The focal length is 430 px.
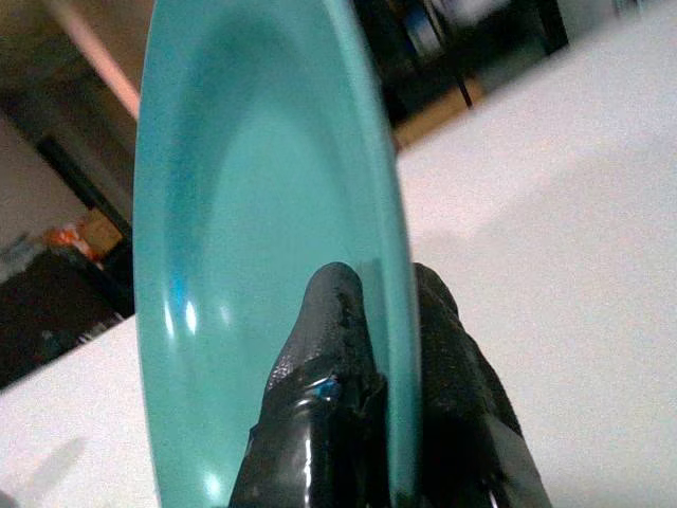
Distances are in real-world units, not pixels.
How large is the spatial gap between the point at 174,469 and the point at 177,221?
110mm

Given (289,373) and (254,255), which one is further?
(254,255)

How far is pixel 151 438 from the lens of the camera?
0.635 feet

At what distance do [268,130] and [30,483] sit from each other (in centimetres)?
56.5

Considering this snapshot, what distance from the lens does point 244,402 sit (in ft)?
0.579

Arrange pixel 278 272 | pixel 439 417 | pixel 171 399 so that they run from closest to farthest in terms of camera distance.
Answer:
pixel 439 417
pixel 278 272
pixel 171 399

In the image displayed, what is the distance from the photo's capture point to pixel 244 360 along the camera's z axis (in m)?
0.178

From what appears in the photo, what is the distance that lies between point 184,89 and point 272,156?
57 mm

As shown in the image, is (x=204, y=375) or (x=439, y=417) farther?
(x=204, y=375)

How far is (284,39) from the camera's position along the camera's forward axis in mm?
107

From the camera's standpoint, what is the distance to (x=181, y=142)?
0.600 feet

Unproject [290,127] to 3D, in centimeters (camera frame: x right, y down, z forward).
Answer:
(-1.4, -3.5, 12.2)

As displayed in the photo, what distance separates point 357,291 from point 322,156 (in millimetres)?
44

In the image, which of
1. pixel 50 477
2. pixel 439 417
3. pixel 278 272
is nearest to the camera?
pixel 439 417

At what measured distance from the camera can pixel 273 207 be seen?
0.459ft

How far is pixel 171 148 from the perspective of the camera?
186 mm

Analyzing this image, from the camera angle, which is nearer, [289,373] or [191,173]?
[289,373]

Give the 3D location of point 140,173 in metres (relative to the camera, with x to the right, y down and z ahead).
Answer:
(-0.090, -0.035, 0.195)

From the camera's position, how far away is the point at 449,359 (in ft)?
0.215

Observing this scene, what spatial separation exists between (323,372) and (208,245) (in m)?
0.146

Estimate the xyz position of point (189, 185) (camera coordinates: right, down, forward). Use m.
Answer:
(-0.067, -0.029, 0.192)

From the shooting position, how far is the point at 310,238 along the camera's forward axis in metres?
0.121

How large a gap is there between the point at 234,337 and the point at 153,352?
5.0 cm
